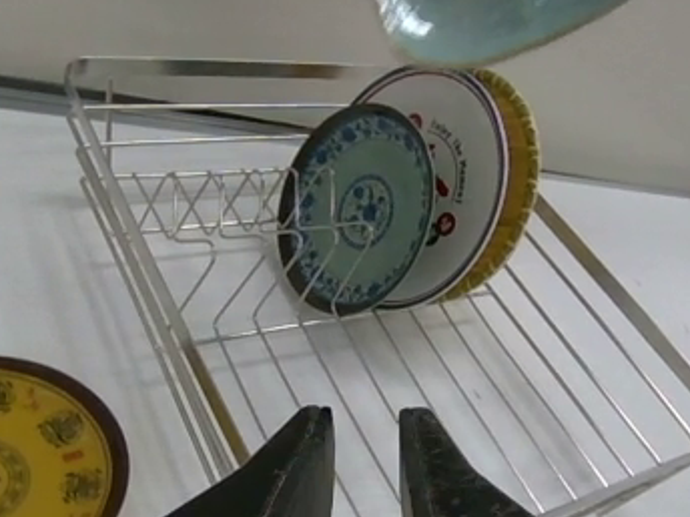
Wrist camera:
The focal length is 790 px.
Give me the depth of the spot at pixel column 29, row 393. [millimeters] about 458 mm
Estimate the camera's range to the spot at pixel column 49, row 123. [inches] about 26.2 in
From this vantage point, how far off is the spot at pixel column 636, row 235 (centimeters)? about 81.9 cm
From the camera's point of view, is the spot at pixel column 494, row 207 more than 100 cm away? no
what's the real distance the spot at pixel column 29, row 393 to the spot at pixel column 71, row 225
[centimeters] about 16.3 cm
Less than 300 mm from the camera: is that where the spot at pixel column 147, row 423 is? no
